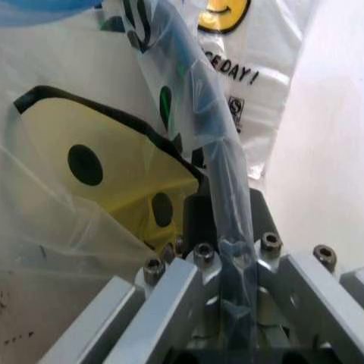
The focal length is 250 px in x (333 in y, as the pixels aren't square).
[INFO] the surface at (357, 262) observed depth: 405 millimeters
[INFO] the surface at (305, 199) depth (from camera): 399 millimeters
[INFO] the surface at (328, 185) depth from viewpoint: 383 millimeters
